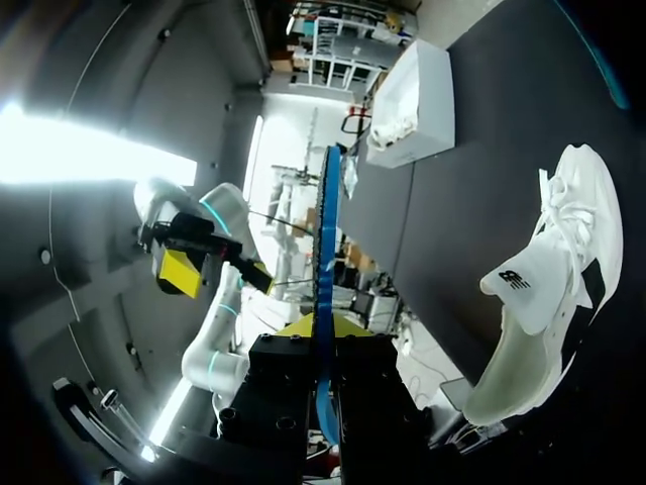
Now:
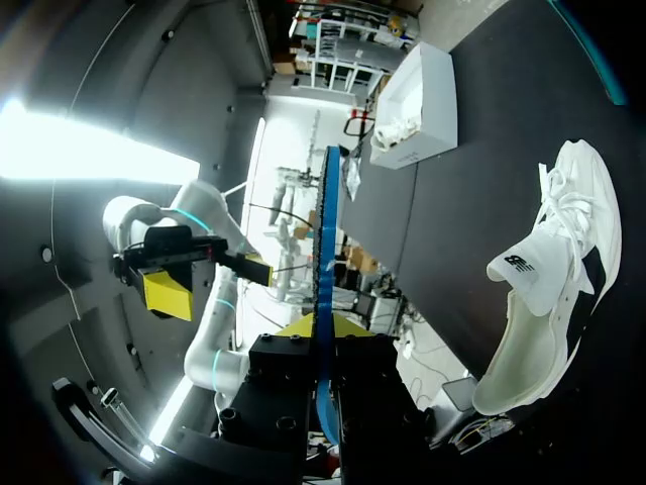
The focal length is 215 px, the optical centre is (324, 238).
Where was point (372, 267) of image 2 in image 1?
[371, 265]
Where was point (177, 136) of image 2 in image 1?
[174, 136]
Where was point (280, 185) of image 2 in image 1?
[277, 184]
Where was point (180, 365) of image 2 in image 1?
[179, 365]
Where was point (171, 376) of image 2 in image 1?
[170, 376]
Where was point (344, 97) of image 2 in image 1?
[342, 94]
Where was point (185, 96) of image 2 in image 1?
[182, 95]
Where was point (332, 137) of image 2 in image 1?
[330, 135]
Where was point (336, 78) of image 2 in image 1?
[334, 75]
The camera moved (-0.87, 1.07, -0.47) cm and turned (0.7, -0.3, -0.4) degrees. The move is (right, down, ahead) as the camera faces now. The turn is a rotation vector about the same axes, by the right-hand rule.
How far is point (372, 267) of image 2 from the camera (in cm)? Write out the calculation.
Match in image 1: (371, 265)
Lens distortion: small
Without the rotation = (371, 265) rotated by (-0.7, 0.3, 0.4) degrees = (372, 268)
Shift in y = 268 - 267 = 1 px, too small to triangulate
Depth ~ 283.8 cm
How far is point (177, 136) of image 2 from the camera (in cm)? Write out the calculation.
Match in image 1: (174, 136)
Lens distortion: too large to triangulate
Depth ~ 257.3 cm
